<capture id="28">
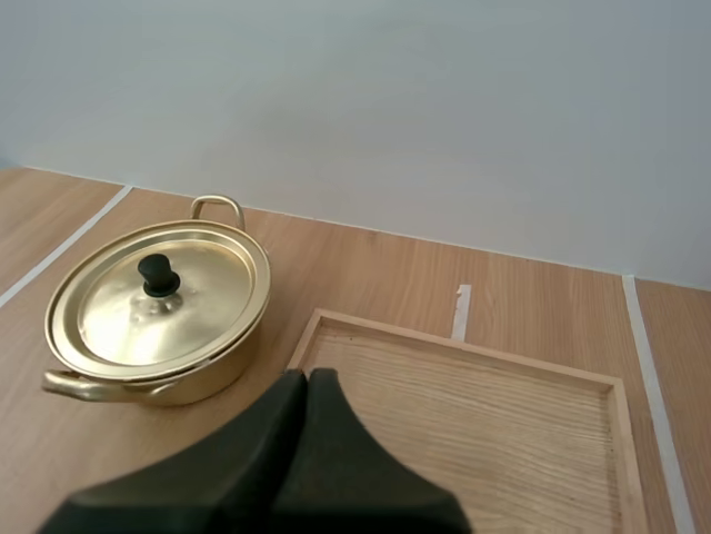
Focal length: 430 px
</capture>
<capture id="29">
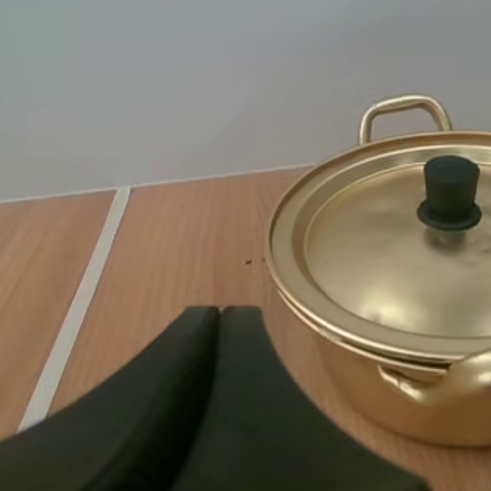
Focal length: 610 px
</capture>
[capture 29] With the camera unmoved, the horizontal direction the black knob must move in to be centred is left.
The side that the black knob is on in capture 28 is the left.
